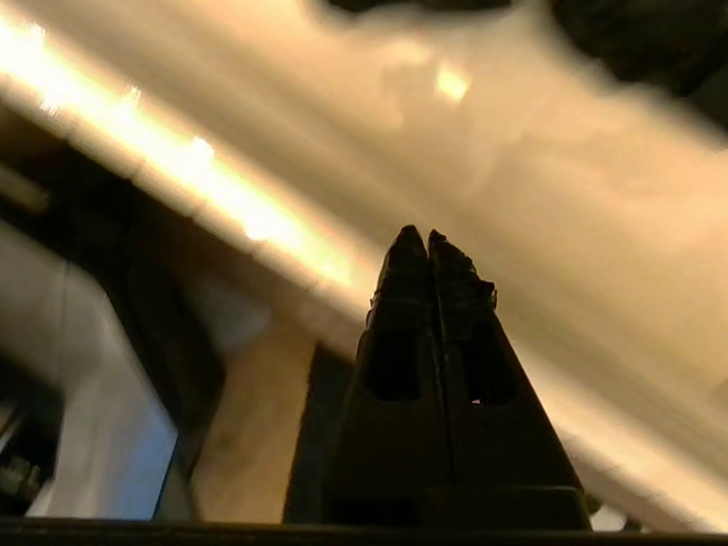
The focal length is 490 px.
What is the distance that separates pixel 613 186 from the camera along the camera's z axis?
10.02 inches

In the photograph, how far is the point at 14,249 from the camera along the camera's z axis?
378 millimetres

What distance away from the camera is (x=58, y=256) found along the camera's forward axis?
38.7cm

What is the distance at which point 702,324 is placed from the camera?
27.3 cm
